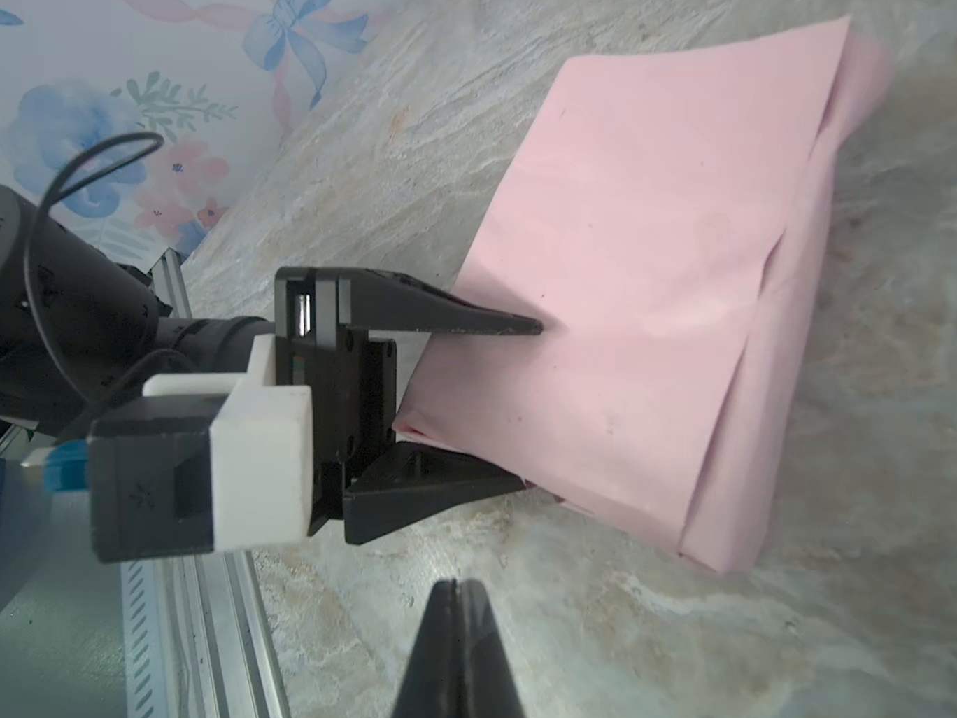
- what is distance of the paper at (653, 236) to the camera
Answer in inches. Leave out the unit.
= 7.3
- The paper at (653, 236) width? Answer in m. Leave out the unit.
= 0.143
